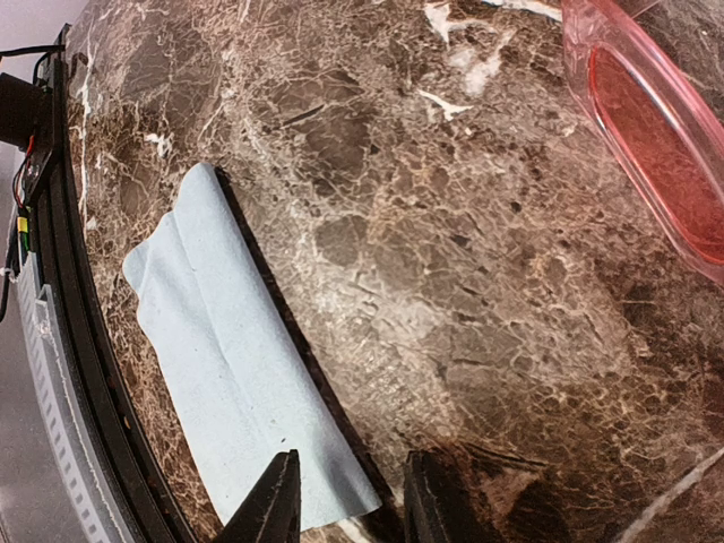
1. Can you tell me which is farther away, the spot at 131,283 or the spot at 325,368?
The spot at 131,283
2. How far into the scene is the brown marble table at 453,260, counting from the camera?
10.0cm
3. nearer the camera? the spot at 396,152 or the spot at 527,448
The spot at 527,448
